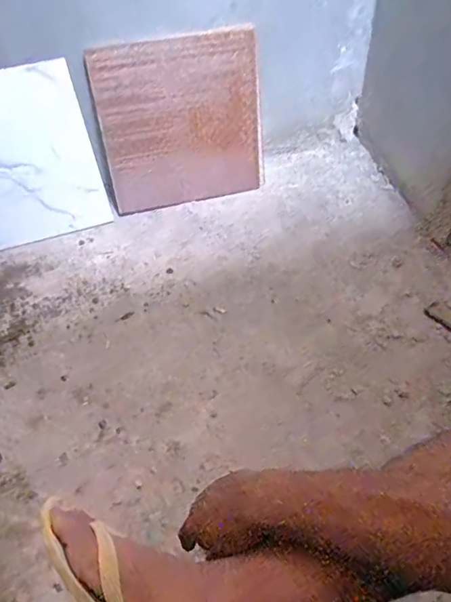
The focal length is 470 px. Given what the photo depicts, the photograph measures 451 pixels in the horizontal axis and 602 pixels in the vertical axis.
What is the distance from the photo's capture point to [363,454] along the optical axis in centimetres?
102.6

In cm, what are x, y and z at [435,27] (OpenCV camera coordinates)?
(47.9, -62.4, 107.8)

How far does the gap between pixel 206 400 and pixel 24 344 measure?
1.647ft

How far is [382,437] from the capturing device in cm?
104.0

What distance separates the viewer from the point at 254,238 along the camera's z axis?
4.564 feet

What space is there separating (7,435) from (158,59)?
1.000m

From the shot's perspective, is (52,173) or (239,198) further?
(239,198)

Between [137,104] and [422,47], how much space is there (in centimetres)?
73.6

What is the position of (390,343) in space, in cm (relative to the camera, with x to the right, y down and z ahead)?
(40.3, 10.3, 115.5)

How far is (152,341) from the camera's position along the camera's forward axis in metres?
1.216

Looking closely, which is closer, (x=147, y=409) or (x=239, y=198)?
(x=147, y=409)

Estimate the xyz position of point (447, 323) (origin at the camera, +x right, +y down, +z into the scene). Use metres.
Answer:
(0.549, 0.054, 1.166)

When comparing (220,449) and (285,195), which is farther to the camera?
(285,195)

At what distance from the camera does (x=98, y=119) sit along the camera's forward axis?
1294 mm

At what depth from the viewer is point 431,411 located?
1051mm

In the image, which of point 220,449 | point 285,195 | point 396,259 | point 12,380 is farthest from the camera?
point 285,195

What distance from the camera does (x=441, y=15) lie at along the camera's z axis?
1.047 m

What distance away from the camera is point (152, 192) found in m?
1.449

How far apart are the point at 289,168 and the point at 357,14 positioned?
0.441 meters

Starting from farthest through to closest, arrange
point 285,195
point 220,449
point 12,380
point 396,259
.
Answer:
point 285,195 > point 396,259 > point 12,380 > point 220,449

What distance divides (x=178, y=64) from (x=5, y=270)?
0.747 meters

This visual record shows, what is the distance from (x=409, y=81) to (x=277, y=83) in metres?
0.386

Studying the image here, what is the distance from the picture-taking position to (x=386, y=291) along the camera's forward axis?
1241 mm
